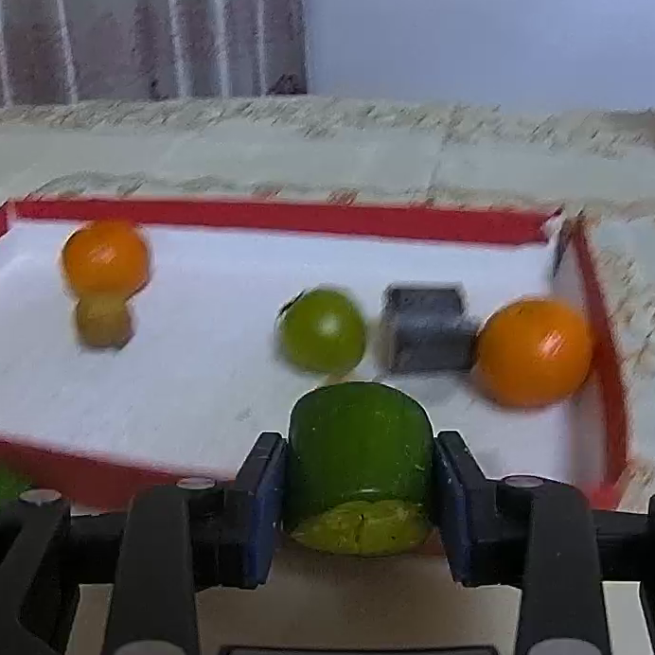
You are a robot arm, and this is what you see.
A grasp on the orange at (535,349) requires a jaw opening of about 44 millimeters.
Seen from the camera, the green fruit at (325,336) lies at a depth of 279 millimeters.
